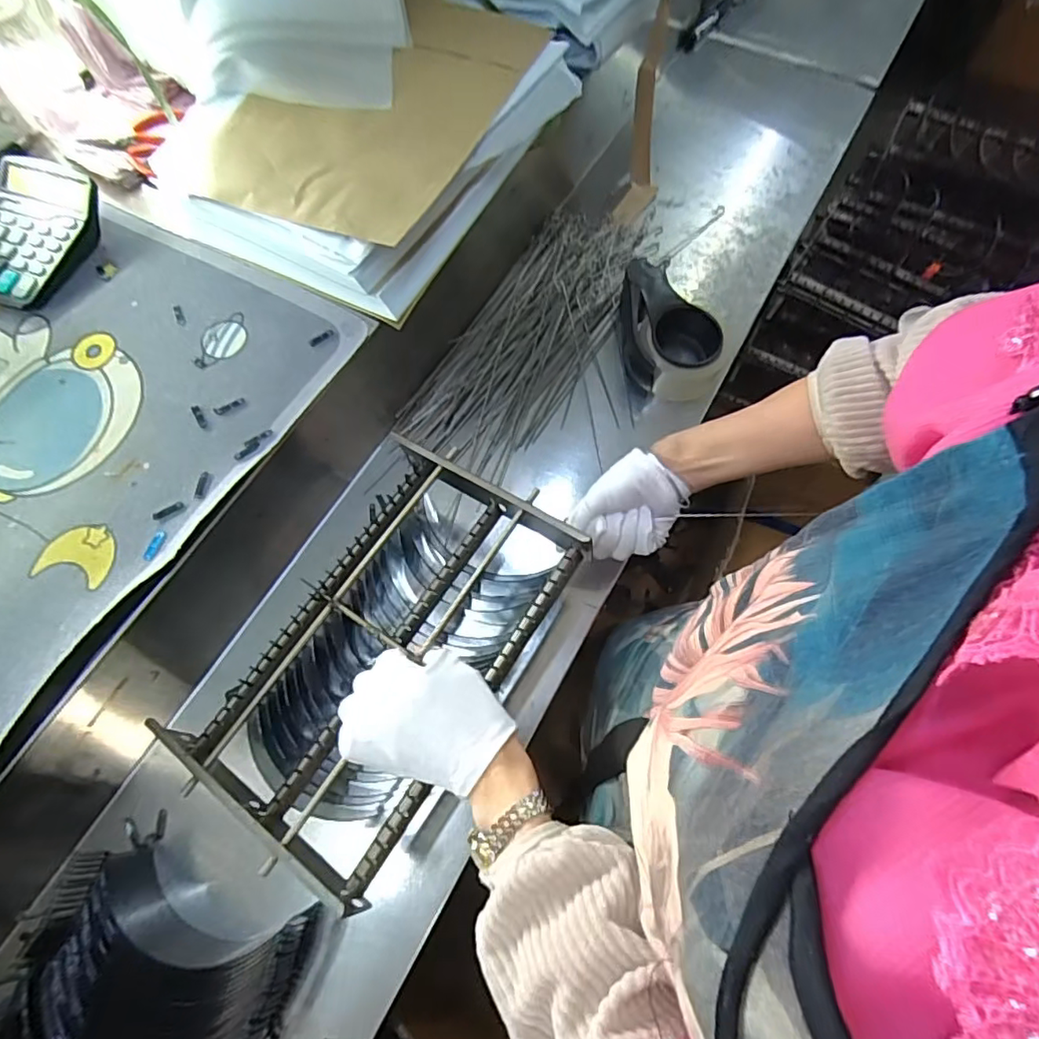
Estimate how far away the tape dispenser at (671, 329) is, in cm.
65.8
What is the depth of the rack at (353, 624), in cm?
46.8
